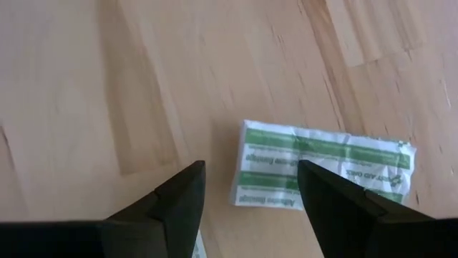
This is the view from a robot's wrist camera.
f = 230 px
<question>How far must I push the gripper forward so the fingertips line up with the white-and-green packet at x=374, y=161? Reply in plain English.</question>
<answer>0.9 cm more.</answer>
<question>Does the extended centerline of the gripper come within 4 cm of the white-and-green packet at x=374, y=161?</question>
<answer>No.</answer>
